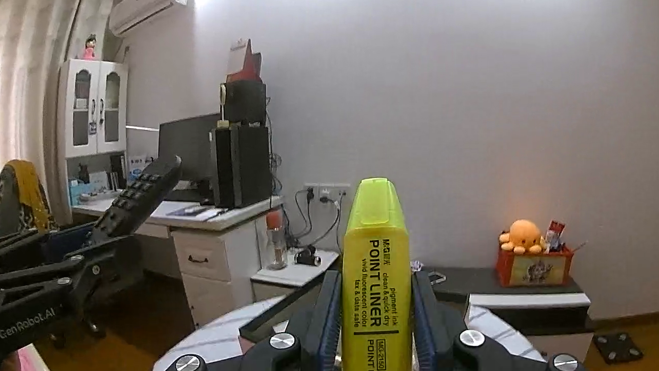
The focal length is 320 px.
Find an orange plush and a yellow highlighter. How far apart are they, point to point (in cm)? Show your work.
Orange plush: pixel (523, 238), depth: about 122.2 cm
Yellow highlighter: pixel (375, 245), depth: about 11.1 cm
Offset in the image plane: about 64.7 cm
Depth offset = 122.2 - 11.1 = 111.1 cm
Distance = sqrt(offset in the image plane^2 + depth offset^2) = sqrt(64.7^2 + 111.1^2) = 128.6 cm
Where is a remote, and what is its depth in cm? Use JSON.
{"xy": [142, 196], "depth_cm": 15.7}
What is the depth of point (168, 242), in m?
1.94
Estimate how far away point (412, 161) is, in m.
1.47
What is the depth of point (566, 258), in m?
1.18
